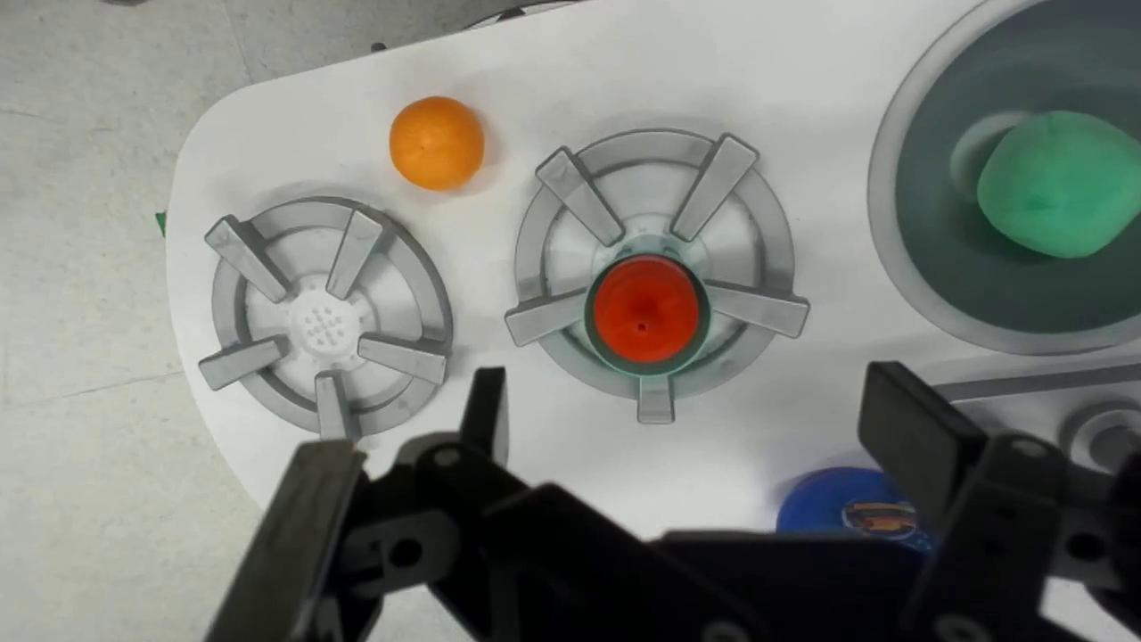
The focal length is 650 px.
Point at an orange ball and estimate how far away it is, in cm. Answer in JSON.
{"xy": [436, 143], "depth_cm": 28.3}
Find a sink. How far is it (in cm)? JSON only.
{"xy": [891, 259], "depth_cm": 29.6}
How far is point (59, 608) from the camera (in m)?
1.101
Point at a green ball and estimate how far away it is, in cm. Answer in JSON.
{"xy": [1062, 183], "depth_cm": 28.2}
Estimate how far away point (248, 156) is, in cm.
33.5
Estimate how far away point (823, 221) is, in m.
0.299
